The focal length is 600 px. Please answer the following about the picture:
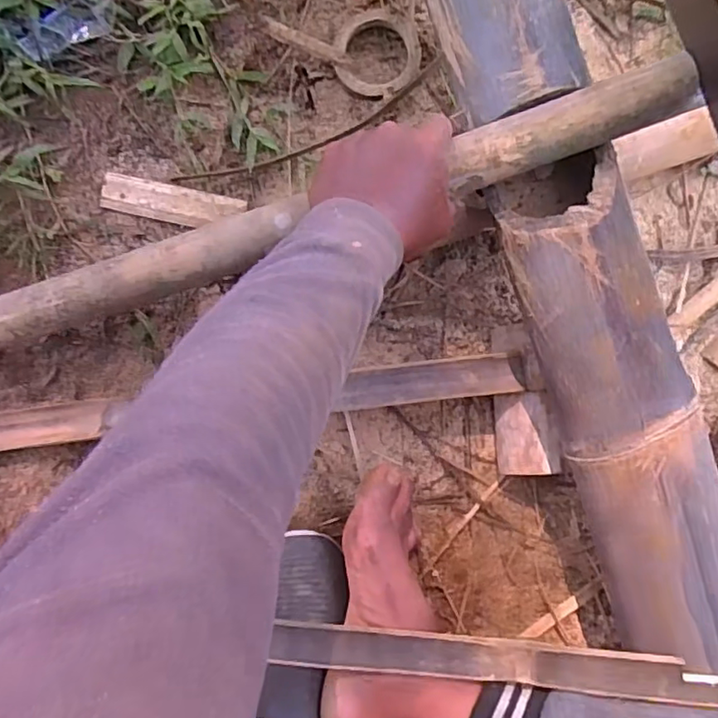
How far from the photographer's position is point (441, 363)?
20.11 inches

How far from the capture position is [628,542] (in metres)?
0.43

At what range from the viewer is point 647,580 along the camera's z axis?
16.86 inches

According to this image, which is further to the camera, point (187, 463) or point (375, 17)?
point (375, 17)

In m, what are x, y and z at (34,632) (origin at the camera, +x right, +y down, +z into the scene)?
(-0.088, 0.074, 0.162)

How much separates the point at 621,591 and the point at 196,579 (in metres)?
0.37

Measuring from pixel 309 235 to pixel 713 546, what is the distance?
0.35 metres

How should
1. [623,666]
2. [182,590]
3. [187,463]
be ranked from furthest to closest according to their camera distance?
1. [623,666]
2. [187,463]
3. [182,590]

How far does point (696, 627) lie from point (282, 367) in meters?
0.35

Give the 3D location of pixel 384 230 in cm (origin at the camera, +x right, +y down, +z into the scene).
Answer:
(1.6, -8.4, 38.9)

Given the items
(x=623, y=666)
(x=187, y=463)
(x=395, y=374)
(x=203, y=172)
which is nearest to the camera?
(x=187, y=463)

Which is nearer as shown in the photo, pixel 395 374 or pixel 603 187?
pixel 603 187

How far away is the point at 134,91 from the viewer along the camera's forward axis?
584 mm

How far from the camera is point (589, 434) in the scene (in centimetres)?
43.1

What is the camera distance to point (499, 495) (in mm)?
546

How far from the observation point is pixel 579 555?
533 mm

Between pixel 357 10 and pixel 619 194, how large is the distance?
34.0cm

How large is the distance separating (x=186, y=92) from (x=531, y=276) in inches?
15.30

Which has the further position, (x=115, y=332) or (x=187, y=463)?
(x=115, y=332)

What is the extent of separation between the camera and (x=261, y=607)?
207 mm

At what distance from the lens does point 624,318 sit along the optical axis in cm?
41.3

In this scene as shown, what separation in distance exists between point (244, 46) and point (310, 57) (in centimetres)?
6.7

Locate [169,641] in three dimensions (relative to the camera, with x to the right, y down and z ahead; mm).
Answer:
(-53, 79, 167)
